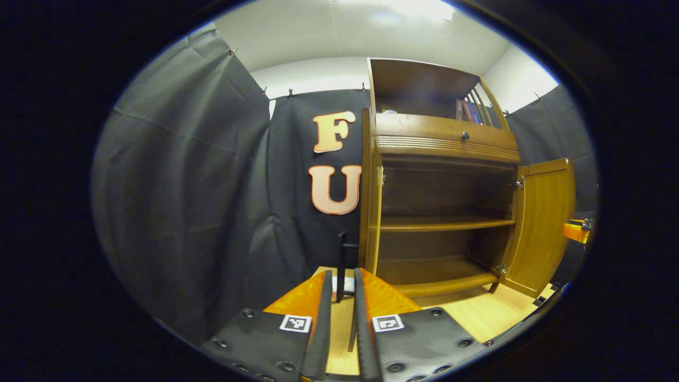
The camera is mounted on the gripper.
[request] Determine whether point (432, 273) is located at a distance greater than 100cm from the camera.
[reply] No.
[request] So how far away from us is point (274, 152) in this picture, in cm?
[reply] Approx. 98.6cm.
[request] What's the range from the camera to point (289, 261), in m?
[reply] Approx. 0.963m.
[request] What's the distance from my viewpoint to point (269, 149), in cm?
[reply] Approx. 97.0cm.
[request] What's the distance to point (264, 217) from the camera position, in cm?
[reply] Approx. 88.2cm.
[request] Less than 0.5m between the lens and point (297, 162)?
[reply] No.
